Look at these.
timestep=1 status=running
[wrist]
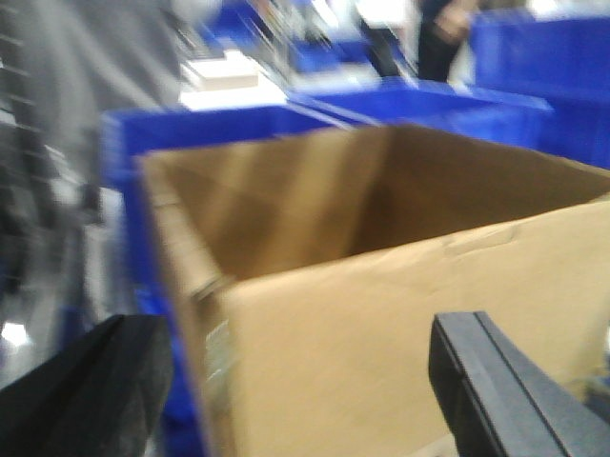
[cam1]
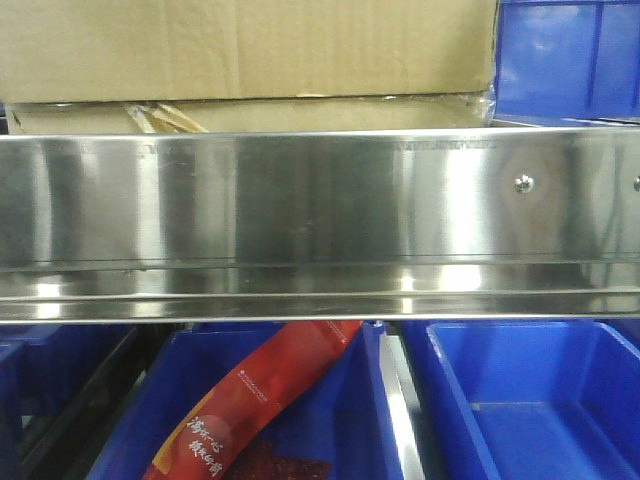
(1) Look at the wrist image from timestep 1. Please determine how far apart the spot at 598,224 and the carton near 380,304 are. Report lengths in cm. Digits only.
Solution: 16.6
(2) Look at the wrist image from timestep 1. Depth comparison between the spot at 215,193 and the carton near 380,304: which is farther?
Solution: spot at 215,193
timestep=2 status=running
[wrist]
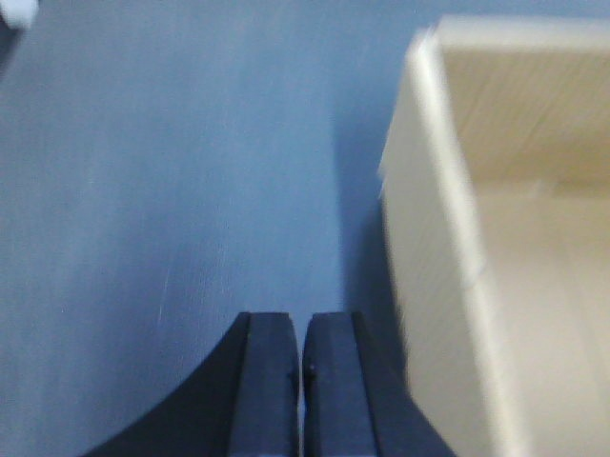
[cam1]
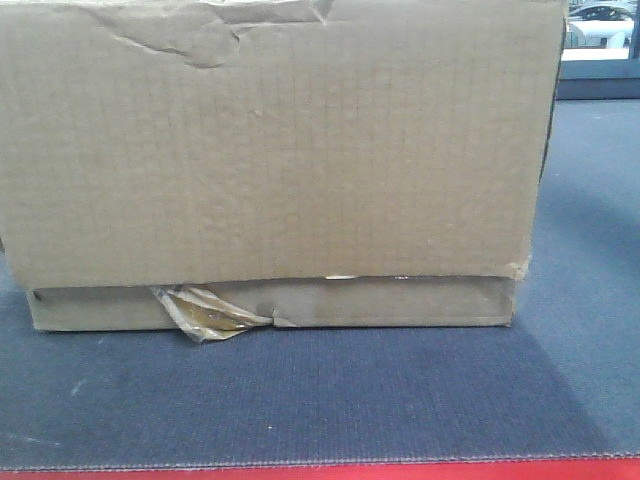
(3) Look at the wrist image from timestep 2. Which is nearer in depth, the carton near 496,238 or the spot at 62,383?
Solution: spot at 62,383
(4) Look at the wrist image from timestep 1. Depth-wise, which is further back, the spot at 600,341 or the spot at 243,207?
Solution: spot at 243,207
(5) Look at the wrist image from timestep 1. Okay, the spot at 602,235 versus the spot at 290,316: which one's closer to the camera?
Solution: spot at 290,316
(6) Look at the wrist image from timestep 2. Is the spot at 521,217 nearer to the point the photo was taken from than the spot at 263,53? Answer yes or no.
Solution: Yes.
